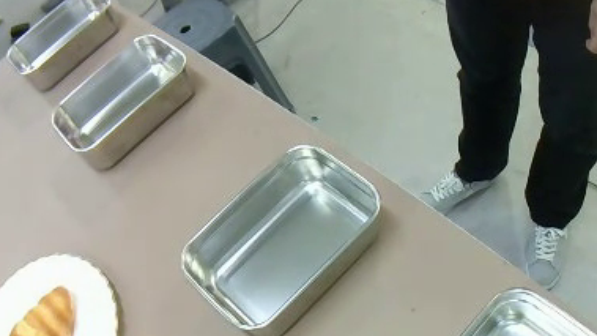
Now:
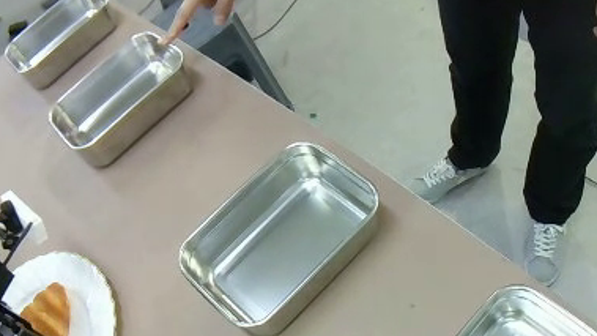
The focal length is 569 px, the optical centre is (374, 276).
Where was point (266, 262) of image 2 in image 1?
[269, 265]
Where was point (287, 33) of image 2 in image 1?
[289, 36]
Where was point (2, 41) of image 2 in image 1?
[4, 43]
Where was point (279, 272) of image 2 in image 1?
[281, 274]
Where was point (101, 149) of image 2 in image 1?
[103, 151]
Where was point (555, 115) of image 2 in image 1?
[556, 120]
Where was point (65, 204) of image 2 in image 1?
[67, 206]
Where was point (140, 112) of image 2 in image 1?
[143, 115]
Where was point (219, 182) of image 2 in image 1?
[221, 185]
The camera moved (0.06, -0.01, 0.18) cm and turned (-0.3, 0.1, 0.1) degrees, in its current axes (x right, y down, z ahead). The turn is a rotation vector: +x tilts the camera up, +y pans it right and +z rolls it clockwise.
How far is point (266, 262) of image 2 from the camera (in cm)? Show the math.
In image 1: (269, 265)
Lens distortion: small
Without the rotation = (269, 265) rotated by (0.3, -0.1, -0.1) degrees = (268, 262)
Disparity in x = 268 - 266 = 2 px, too small to triangulate
Estimated depth ≈ 58.0 cm
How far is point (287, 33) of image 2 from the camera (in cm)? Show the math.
In image 1: (289, 36)
Lens distortion: too large to triangulate
Estimated depth ≈ 208.1 cm
